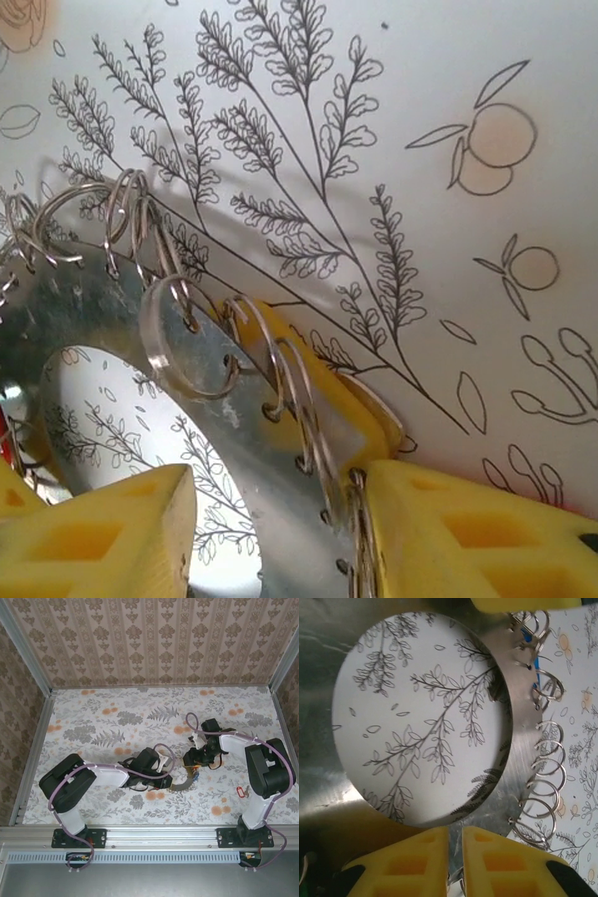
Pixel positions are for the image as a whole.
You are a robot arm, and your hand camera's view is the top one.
Work out whether pixel (84, 354) or pixel (553, 112) is the more distant one. pixel (84, 354)
How much distance separates the camera from pixel (116, 145)? (in mm) approx. 113 mm
Which one is deeper in the image, pixel (158, 168) or pixel (146, 536)? pixel (158, 168)
how far pixel (146, 536) from pixel (513, 374)
(in mm) approx. 62 mm
What distance is pixel (513, 374) from the camera at? (in mm) approx. 81 mm
